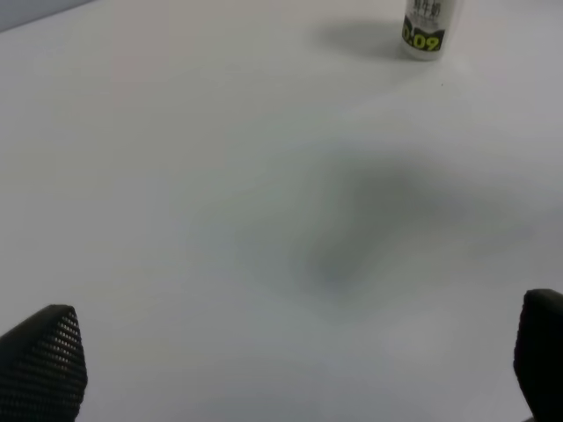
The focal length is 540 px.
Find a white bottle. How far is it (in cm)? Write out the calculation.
Position in the image: (427, 26)
Opposite edges: (403, 23), (449, 31)
Size in the image = √((449 - 403)² + (31 - 23)²) = 47 px
Physical size ≈ 4.7 cm
Distance = focal length × physical size / size in the image = 540 × 4.7 / 47 = 54.0 cm
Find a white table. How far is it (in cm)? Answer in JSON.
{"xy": [221, 176], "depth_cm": 50.3}
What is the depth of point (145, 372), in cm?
40.9
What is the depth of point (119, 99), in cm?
55.7
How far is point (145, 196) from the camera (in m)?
0.494
